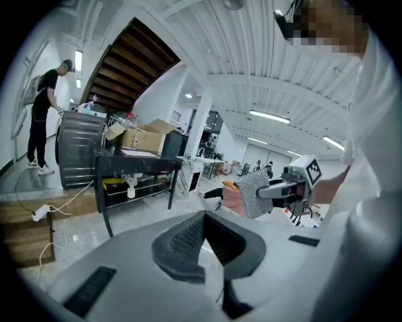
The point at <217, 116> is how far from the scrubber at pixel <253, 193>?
about 5.58 m
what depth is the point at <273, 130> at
about 3.54 m
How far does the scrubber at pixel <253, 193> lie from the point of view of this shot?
about 0.22 m
